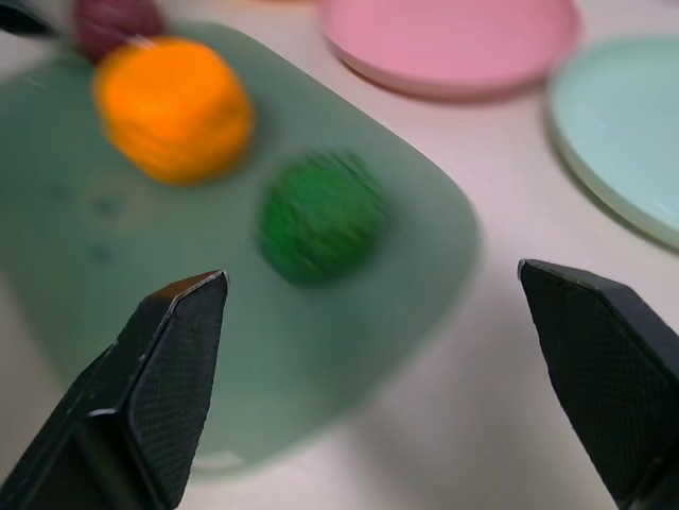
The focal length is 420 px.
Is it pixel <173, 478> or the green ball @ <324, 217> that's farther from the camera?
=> The green ball @ <324, 217>.
